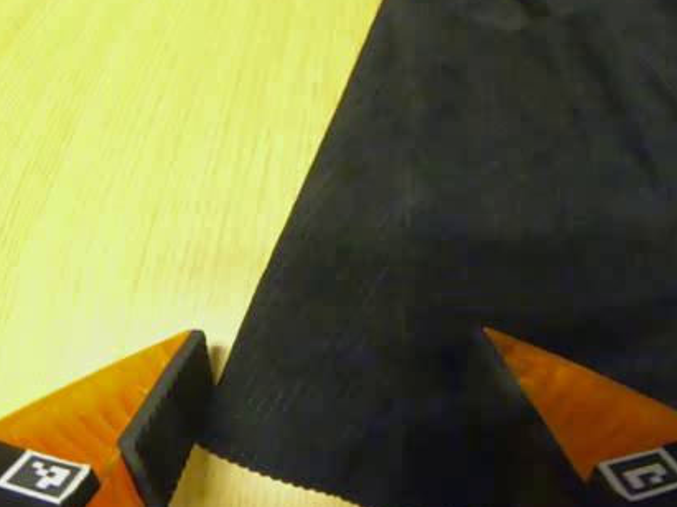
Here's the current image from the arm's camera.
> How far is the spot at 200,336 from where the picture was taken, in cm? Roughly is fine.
14 centimetres from the camera.
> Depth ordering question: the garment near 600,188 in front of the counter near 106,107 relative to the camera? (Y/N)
Y
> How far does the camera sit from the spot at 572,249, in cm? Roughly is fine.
That's 15 centimetres.
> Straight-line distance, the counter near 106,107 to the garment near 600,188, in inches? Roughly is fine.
It's about 8 inches.
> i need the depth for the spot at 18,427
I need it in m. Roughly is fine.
Its depth is about 0.09 metres.
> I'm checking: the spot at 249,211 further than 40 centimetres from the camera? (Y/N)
N
